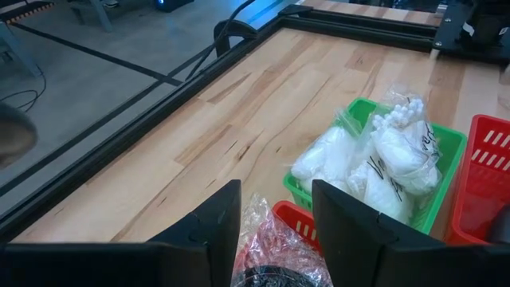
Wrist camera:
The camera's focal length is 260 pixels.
Question: What left-right shift would put the TCP in line with the red basket @ [484, 180], in millimetres? Count right as positive.
Answer: 231

Question: In the direction the gripper is pointing, how far off is the red basket @ [484, 180], in millimetres?
Answer: 147

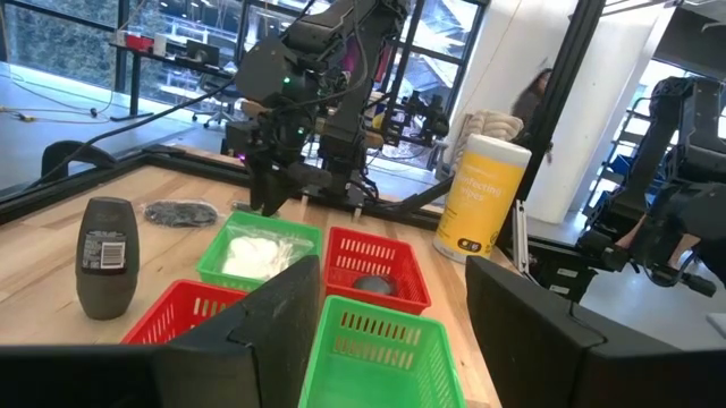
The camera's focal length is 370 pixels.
Question: What left-right shift would put the TCP in line with the red basket @ [193, 300], in millimetres? Use signs: + is right.
Answer: -155

Question: In the direction the gripper is pointing, how far off is the green basket @ [381, 366], in millimetres?
Answer: 181

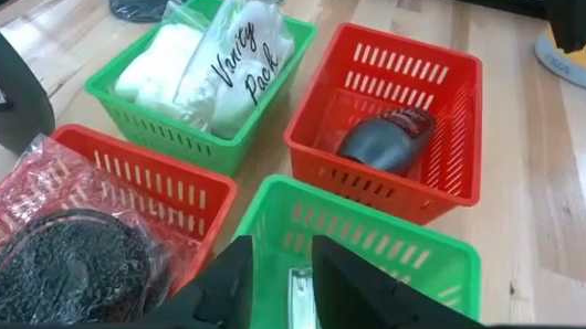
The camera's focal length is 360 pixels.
Question: What left-right shift would put the TCP in line with the green basket @ [153, 130], in millimetres? Positive means right.
Answer: -78

Question: In the direction the gripper is pointing, how far off is the green basket @ [153, 130], in millimetres?
Answer: 141

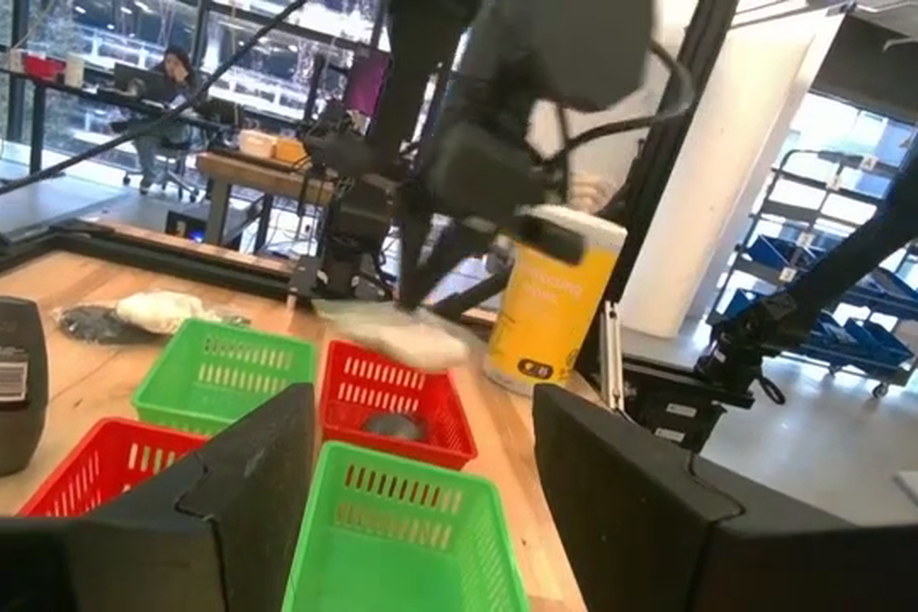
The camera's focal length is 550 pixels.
Question: What left-right shift would put the TCP in line with the red basket @ [128, 449], in millimetres? Use signs: + is right.
Answer: -156

Question: In the direction the gripper is pointing, how far off is the green basket @ [403, 549], in millimetres?
Answer: 184

